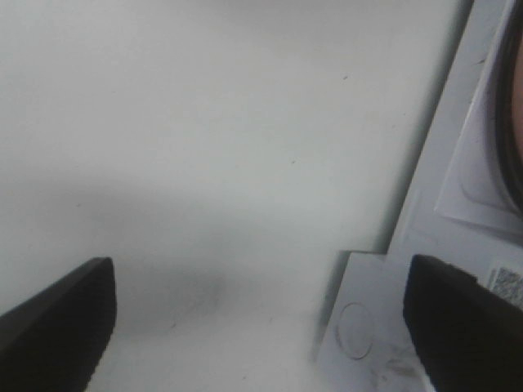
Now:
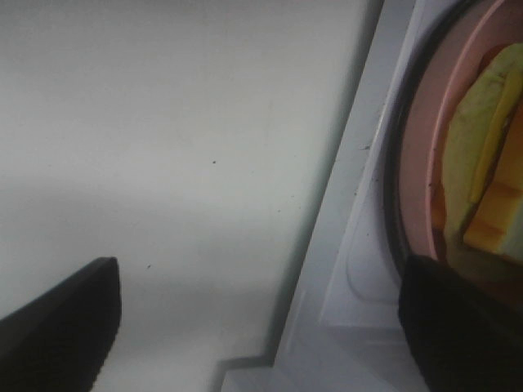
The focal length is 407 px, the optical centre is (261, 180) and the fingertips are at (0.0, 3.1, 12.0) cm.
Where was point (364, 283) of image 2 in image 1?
[472, 186]
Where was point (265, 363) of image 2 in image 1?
[379, 253]
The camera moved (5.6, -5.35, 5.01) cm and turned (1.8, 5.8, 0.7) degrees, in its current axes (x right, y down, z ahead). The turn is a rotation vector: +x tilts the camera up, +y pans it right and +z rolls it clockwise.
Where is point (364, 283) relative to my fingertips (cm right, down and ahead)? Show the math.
In image 1: (472, 186)
Lens distortion: small
Without the rotation = (472, 186) rotated by (-1.8, -5.8, -0.7) degrees = (422, 196)
Disparity in y = 196 - 283 = -87 px
Pixels from centre = 196 - 180 = 16 px
Depth = (focal length * move down - pixels from centre * move ahead) / disparity = (407 * (-5.35) - 16 * 5.01) / (-87) = (-2177.45 - 80.16) / (-87) = -2257.61 / (-87) = 25.9 cm
Right of the camera = (x - centre x) * depth / focal length = (364 - 261) * 25.9 / 407 = 6.6 cm
Down from the camera = (y - centre y) * depth / focal length = (283 - 180) * 25.9 / 407 = 6.6 cm
From the fingertips = (right, down, depth) - fingertips = (6.6, 6.6, 25.9) - (0.0, 3.1, 12.0) = (6.6, 3.5, 13.9) cm
Between the fingers? no
